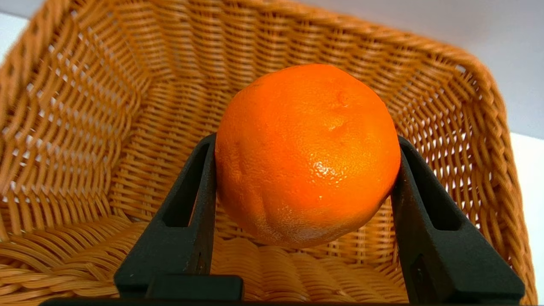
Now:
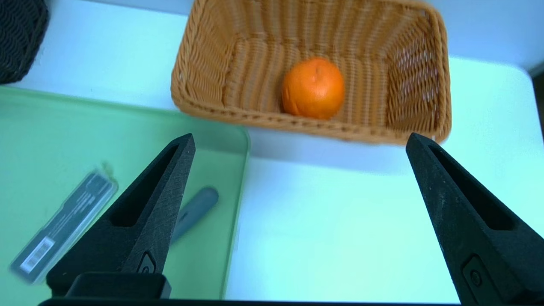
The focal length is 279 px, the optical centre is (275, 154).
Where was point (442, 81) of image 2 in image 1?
[509, 201]
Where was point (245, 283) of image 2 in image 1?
out of view
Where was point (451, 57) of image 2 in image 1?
hidden
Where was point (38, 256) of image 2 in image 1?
out of view
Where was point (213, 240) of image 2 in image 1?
out of view
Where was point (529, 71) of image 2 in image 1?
out of view
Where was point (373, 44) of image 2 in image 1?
hidden
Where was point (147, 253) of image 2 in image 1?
on the gripper
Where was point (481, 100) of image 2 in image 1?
hidden
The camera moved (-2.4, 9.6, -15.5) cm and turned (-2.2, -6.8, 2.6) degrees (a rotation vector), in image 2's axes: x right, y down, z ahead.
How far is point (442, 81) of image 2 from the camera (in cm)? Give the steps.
Match in image 1: (509, 201)
Lens distortion: small
With the camera's turn undone = (509, 201) rotated by (2.2, 6.8, -2.6) degrees = (572, 182)
Parallax in x = 572 − 442 = 130 px
Pixels from centre = 572 − 275 = 297 px
Depth = (focal length × move right − pixels from centre × move ahead) ÷ parallax = (279 × (-2.4) − 297 × (-15.5)) ÷ 130 = (-669.6 − (-4603.5)) ÷ 130 = 3933.9 ÷ 130 = 30.3 cm
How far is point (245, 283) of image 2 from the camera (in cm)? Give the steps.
Match in image 1: out of view, so can't triangulate
Depth ≈ 30.8 cm
